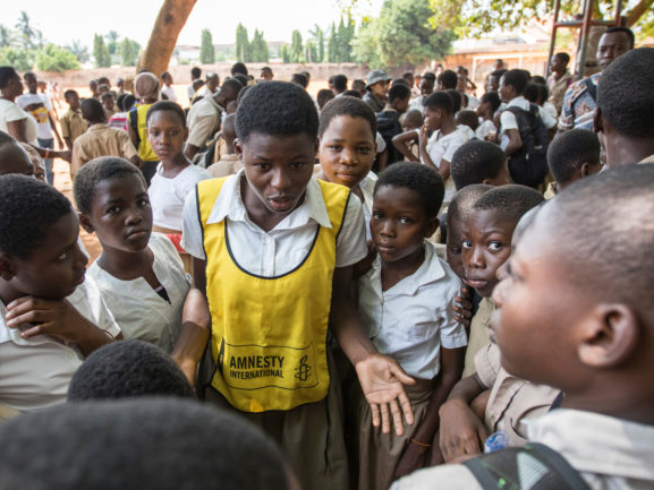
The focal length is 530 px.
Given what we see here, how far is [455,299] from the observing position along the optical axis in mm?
1995

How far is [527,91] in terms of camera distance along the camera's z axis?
6566 millimetres

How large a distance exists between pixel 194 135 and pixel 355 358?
4135mm

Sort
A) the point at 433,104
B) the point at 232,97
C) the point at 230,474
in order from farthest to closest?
the point at 232,97
the point at 433,104
the point at 230,474

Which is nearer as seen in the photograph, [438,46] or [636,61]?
[636,61]

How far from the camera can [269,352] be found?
1.87 m

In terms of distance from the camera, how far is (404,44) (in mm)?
39251

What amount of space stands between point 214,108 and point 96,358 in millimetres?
4898

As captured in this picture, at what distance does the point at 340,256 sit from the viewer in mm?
1947

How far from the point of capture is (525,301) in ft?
2.96

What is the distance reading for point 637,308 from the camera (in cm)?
78

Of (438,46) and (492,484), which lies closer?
(492,484)

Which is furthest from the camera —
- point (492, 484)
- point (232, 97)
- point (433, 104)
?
point (232, 97)

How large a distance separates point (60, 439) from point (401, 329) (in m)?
1.69

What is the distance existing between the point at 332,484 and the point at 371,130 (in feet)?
5.77

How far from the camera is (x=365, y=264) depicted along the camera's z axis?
83.8 inches

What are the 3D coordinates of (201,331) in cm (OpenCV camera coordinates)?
(-47, 32, 194)

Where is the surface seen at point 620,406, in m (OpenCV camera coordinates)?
(0.44, 0.25, 0.85)

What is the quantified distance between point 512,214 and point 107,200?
4.87 feet

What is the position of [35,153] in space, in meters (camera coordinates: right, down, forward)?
(-2.37, -0.75, 4.11)

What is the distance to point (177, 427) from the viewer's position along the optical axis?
17.1 inches

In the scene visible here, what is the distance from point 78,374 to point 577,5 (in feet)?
46.2

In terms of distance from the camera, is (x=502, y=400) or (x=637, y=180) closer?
(x=637, y=180)
